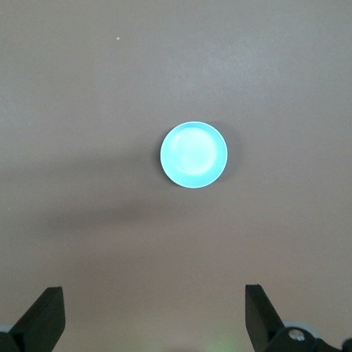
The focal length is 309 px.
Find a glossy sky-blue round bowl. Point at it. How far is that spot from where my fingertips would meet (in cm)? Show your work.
Where the fingertips would meet: at (154, 290), depth: about 16.4 cm
Glossy sky-blue round bowl: at (194, 155), depth: about 59.1 cm
Forward = object depth - fingertip depth = 59.1 - 16.4 = 42.7 cm
Right of the fingertips: about 4.7 cm
Down from the fingertips: about -10.4 cm
Total distance = sqrt(forward^2 + right^2 + down^2) = sqrt(42.7^2 + 4.7^2 + (-10.4)^2) = 44.2 cm
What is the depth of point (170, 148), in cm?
58.2
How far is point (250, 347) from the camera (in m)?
0.69
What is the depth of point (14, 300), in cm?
66.9
